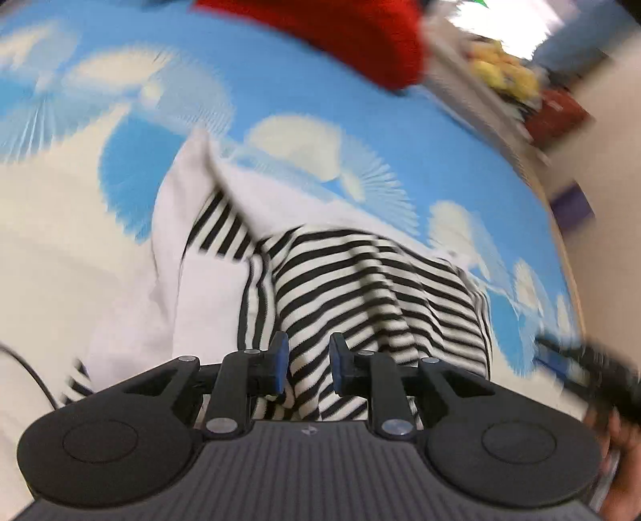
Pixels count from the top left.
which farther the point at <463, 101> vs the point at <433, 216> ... the point at <463, 101>
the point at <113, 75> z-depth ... 10 inches
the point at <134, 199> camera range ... 9 inches
